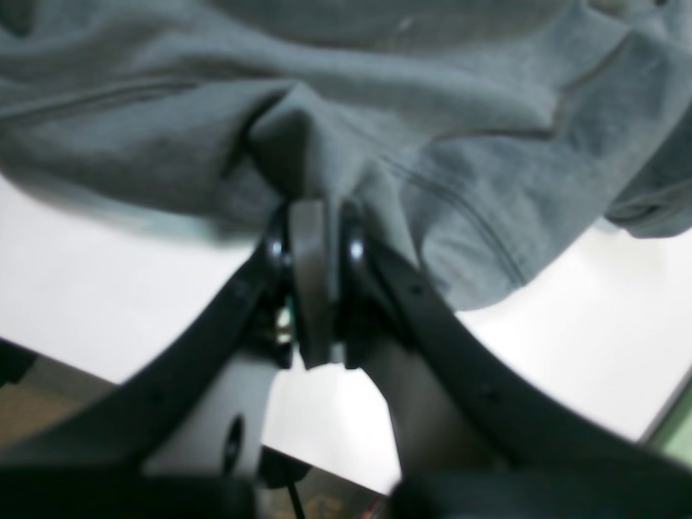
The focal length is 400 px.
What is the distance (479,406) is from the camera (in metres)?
0.058

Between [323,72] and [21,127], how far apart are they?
96 millimetres

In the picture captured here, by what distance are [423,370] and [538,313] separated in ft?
0.549

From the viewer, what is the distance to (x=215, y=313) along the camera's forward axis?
0.249ft

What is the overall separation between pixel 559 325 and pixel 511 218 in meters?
0.101

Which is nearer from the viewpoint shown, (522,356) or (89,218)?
(89,218)

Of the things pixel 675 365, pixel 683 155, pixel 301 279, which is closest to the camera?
pixel 301 279

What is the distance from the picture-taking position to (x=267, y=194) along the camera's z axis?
12.8cm

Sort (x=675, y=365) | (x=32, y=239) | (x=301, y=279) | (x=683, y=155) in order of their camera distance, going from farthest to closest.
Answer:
(x=675, y=365) → (x=683, y=155) → (x=32, y=239) → (x=301, y=279)

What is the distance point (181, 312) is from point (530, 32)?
0.181 metres

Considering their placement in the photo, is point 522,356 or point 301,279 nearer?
point 301,279

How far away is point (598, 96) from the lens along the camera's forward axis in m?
0.166

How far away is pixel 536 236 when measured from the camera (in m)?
0.155

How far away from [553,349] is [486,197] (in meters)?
0.119

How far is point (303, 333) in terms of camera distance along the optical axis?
0.096 metres

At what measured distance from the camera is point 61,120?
10.8cm

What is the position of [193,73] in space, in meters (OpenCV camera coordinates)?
(-0.047, -0.057, 0.118)

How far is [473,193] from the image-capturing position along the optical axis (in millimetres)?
147

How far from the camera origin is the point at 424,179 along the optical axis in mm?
148

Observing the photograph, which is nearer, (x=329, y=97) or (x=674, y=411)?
(x=329, y=97)

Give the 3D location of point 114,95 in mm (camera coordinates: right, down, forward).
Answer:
(-68, -48, 112)

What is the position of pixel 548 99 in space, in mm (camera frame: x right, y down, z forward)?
(81, -64, 162)

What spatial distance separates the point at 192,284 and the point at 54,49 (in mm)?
83
